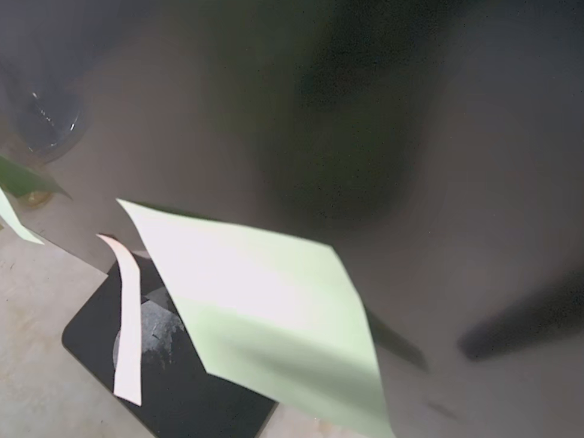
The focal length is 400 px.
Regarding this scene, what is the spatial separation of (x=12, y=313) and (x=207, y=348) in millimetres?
452

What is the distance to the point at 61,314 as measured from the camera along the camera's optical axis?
1.478 feet

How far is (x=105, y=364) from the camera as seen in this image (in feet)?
1.302

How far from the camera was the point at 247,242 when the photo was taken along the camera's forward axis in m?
0.088

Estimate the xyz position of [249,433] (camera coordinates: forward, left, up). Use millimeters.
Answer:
(338, 38, -169)

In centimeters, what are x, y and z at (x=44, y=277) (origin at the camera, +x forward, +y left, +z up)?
(48.5, 32.1, -7.0)

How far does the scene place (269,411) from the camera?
1.130ft

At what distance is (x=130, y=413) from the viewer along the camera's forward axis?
37.7 cm

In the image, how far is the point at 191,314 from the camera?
0.438 feet

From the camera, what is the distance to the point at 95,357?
404mm

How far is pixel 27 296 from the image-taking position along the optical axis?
18.65 inches

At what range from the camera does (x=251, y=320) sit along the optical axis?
11.6 cm

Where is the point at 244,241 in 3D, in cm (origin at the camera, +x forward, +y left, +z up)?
(8.9, 1.1, -0.5)

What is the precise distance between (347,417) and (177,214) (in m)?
0.090

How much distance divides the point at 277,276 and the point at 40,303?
490 mm

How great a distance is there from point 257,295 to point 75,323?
41.4 cm
